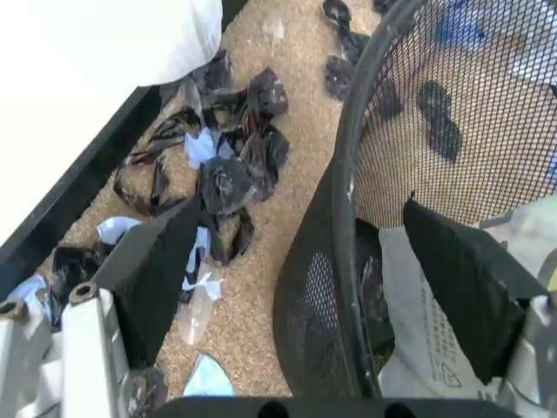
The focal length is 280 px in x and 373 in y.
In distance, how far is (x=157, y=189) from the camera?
344 mm

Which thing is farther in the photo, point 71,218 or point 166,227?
point 71,218

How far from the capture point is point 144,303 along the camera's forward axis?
86 mm

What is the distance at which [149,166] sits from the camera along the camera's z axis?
13.70 inches

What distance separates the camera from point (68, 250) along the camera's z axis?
0.310 m

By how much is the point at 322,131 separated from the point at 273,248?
153 mm

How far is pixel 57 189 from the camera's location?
282mm

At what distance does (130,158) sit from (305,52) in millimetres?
281

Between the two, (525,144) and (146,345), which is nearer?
(146,345)

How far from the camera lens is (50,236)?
29.5cm

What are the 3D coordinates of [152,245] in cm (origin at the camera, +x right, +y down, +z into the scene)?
(-4.1, 0.9, 9.4)

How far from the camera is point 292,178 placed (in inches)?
15.25

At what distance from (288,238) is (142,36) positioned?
0.267m

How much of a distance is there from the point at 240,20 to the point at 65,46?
342mm

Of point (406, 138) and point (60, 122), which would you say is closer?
point (60, 122)

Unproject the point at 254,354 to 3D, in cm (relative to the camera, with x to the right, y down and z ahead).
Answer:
(-2.4, 12.7, 32.6)

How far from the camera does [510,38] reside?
19.68 inches
